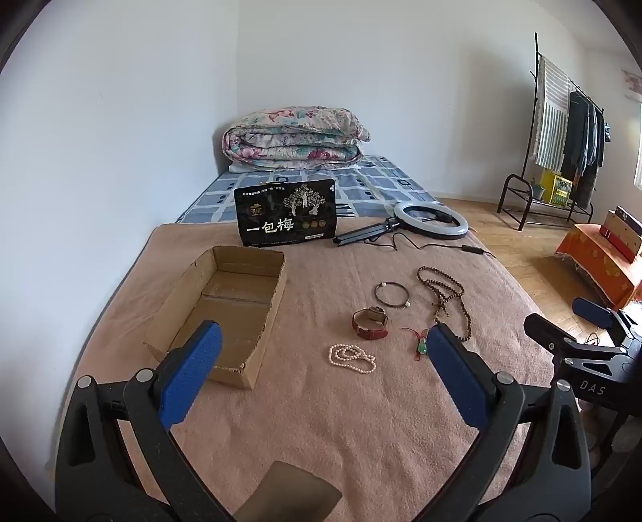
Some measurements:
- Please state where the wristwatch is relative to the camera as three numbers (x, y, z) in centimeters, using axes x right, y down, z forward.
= (9.1, 10.5, 40.2)
